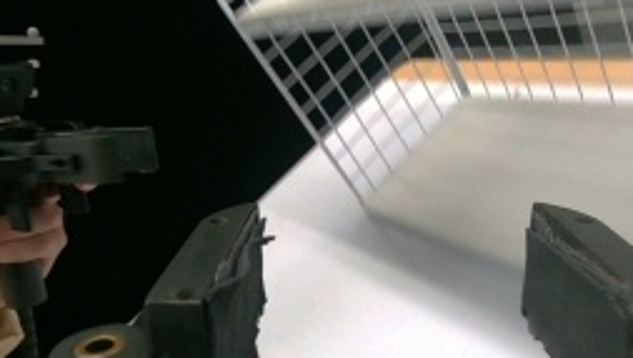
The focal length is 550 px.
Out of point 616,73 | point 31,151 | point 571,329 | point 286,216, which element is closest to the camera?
point 571,329

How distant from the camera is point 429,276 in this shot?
39.0cm

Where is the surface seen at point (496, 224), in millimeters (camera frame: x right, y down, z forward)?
(125, 31, 369)

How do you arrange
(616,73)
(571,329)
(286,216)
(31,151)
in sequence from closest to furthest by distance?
(571,329), (31,151), (616,73), (286,216)

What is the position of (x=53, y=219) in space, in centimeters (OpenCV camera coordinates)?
(-16.7, 2.6, 35.6)

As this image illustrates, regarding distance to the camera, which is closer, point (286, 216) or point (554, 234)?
point (554, 234)

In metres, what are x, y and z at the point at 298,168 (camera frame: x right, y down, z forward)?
(-0.019, -0.011, 0.643)

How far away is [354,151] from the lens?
58.4 centimetres

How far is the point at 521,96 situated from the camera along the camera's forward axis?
469 millimetres

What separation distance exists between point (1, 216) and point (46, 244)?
3.2 centimetres

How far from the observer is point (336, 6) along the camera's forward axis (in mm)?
284

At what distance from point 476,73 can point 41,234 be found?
0.407m

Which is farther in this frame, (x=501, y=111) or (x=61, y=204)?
(x=501, y=111)

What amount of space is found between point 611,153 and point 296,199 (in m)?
0.325

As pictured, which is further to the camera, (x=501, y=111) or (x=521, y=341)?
(x=501, y=111)

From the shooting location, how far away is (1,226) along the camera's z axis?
342 millimetres

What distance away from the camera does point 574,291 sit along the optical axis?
2.86 inches

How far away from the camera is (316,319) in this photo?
0.427m

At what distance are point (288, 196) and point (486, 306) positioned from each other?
30.6 centimetres

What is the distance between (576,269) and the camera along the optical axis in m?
0.071

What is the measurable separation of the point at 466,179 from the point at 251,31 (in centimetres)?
19.7

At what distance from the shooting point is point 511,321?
320 mm

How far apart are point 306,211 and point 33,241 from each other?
0.266 metres
